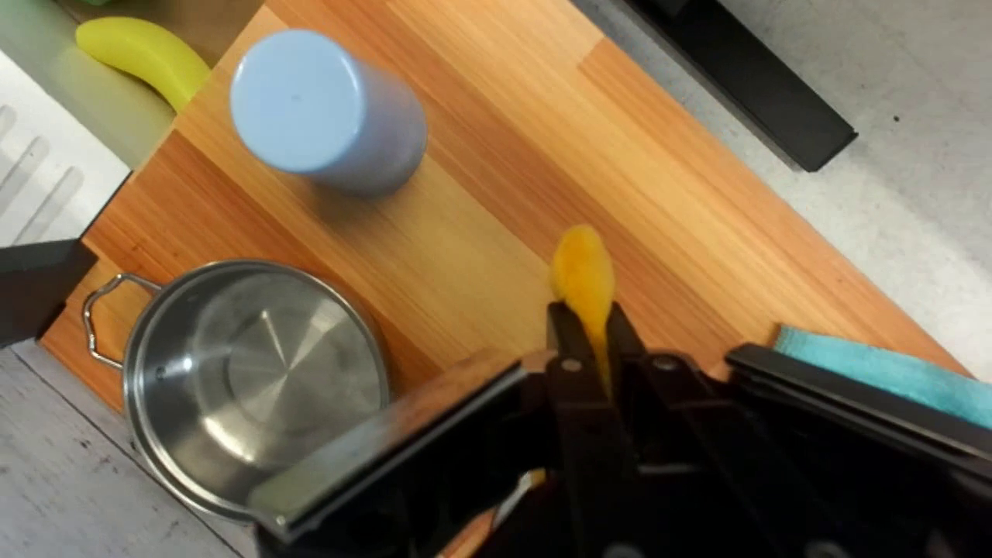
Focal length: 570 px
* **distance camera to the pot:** 22.5 cm
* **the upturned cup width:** 3.7 cm
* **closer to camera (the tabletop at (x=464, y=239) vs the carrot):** the carrot
